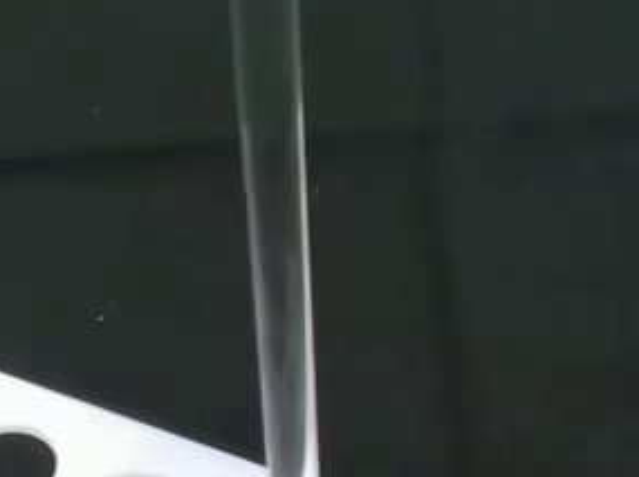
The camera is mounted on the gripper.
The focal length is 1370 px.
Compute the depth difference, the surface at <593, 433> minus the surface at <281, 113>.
18.2 centimeters behind.
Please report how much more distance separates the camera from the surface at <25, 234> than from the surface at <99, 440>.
That's about 18.1 centimeters.
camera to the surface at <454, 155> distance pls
I'd estimate 43.8 centimeters.
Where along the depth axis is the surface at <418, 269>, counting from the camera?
Looks like 40.0 centimeters.
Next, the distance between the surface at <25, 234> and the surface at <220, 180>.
Approximately 6.4 centimeters.
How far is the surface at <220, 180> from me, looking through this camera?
Depth: 43.9 centimeters.
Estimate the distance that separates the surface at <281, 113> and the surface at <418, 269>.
About 23.5 centimeters apart.
